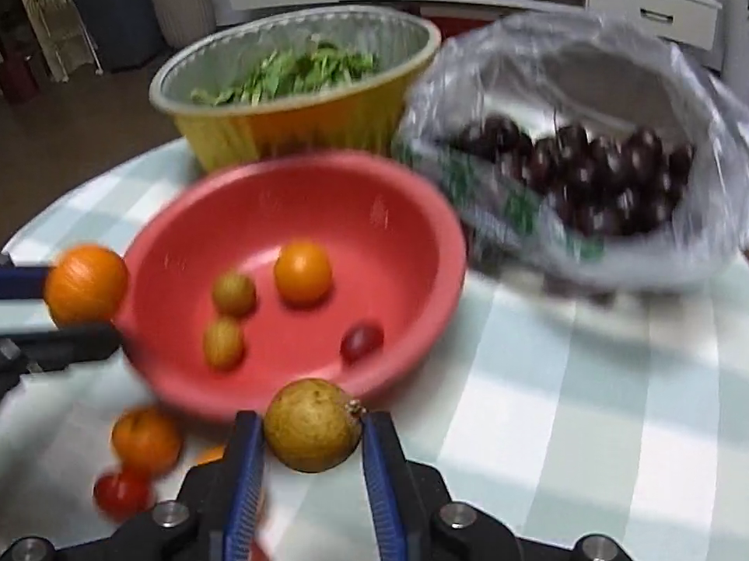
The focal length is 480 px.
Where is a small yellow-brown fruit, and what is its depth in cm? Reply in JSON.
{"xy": [312, 425], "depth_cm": 11.3}
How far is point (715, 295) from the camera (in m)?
0.245
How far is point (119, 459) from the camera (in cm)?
23.0
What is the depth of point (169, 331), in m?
0.272
